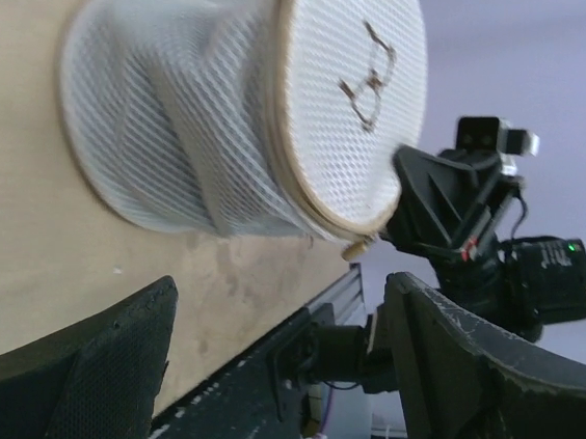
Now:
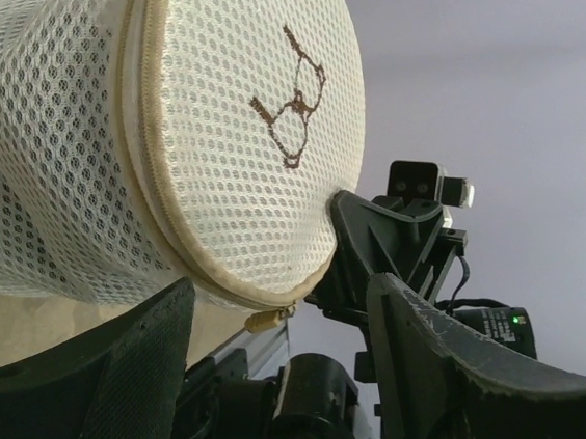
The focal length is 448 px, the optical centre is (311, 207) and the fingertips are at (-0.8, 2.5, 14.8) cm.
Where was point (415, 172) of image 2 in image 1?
[479, 126]
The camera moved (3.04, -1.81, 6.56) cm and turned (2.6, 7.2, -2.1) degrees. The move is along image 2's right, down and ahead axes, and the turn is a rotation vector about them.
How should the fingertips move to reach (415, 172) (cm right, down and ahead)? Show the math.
Same point in image 1: (479, 126)
Lens distortion: too large to triangulate
Depth ≈ 35.5 cm
Right of the camera = (x - centre x) * depth / focal length = (415 - 311) * 35.5 / 448 = 8.2 cm
Down from the camera = (y - centre y) * depth / focal length = (172 - 207) * 35.5 / 448 = -2.8 cm
Offset = (right, down, depth) - fingertips = (8.2, -2.8, 35.5) - (-0.8, 2.5, 14.8) = (9.0, -5.3, 20.7) cm
Would closing now pinch that exact spot? no
